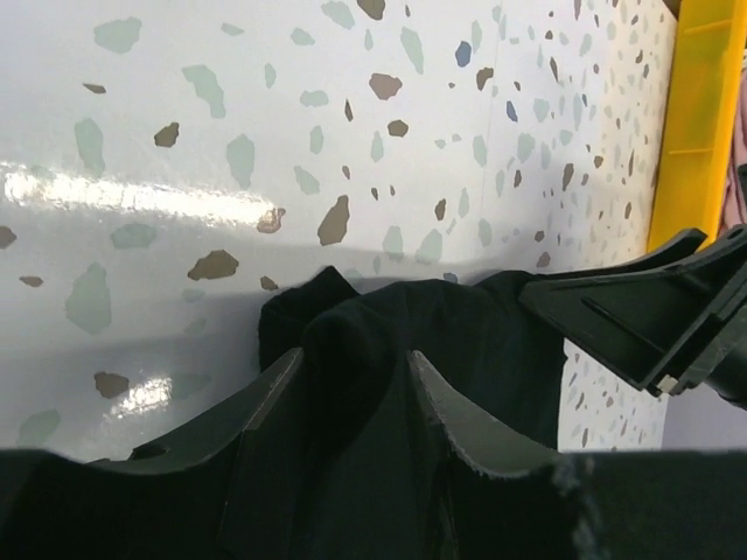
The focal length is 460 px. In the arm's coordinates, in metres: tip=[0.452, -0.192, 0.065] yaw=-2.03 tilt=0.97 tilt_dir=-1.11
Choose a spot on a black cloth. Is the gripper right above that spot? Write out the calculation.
Black cloth: pixel (494, 350)
Going straight down, the gripper lands at: (334, 351)
Error right in the picture ~ 0.126 m
Error up in the picture ~ -0.027 m
Picture right, in the arm's axes = (cos(yaw), sin(yaw)) = (cos(-2.03), sin(-2.03)) = (-0.443, -0.896)
Picture up, in the arm's axes = (-sin(yaw), cos(yaw)) = (0.896, -0.443)
Move = error right * picture right + error up * picture up = 0.126 * (-0.443, -0.896) + (-0.027) * (0.896, -0.443) = (-0.080, -0.101) m
New position = tip + move = (0.452, -0.192) + (-0.080, -0.101) = (0.372, -0.293) m
Length of the move = sqrt((-0.080)**2 + (-0.101)**2) = 0.129 m
Lined up (within 0.02 m)? 0.129 >= 0.02, so no
